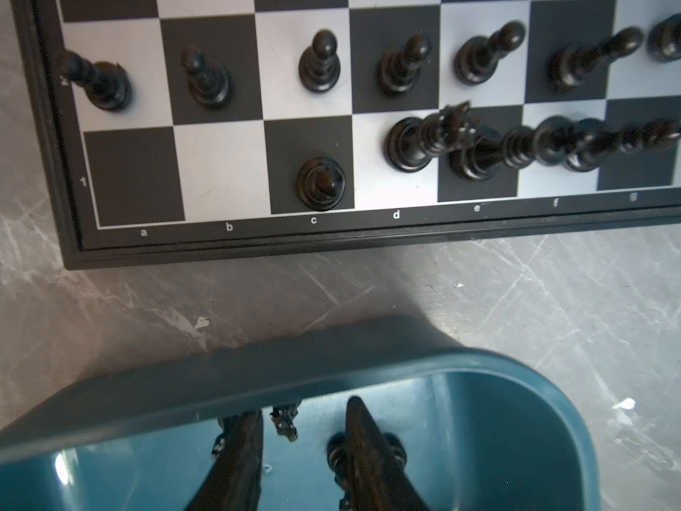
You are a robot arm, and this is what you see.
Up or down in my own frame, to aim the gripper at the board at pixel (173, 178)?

Up.

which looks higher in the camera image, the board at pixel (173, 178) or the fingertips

The board at pixel (173, 178).

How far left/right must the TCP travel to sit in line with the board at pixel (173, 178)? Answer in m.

0.053m left.

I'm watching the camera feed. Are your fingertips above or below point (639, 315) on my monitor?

Below.

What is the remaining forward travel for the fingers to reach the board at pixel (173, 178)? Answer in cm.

5.6cm.

